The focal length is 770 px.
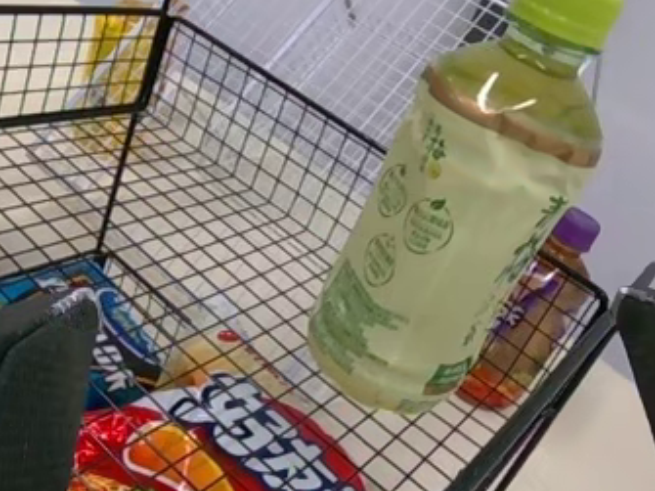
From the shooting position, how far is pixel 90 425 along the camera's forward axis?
29.6 centimetres

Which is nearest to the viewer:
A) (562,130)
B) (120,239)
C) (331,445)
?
(562,130)

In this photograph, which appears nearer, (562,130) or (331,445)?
(562,130)

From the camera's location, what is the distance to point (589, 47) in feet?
0.696

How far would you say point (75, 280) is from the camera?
1.234ft

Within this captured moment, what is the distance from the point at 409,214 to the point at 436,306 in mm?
29

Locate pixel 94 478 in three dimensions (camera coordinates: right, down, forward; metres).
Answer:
(-0.086, 0.086, 0.279)

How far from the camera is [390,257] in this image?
0.238 meters

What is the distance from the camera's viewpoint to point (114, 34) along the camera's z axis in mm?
547

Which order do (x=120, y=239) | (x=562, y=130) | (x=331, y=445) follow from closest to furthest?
(x=562, y=130), (x=331, y=445), (x=120, y=239)

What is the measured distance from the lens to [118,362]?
348mm

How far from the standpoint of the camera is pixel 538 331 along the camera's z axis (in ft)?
1.563

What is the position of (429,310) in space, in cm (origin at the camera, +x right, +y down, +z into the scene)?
(3.1, 2.0, 23.4)

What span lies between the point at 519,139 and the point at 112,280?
275 mm

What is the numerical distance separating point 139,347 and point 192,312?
8.1 cm

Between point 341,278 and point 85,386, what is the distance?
0.168 m

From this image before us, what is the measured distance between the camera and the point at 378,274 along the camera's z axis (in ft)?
0.794

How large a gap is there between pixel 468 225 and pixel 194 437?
13.8cm

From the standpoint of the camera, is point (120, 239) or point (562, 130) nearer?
point (562, 130)

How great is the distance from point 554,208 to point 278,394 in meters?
0.157

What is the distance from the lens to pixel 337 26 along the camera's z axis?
71.9 centimetres

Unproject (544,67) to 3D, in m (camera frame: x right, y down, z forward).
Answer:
(0.061, -0.050, 0.214)
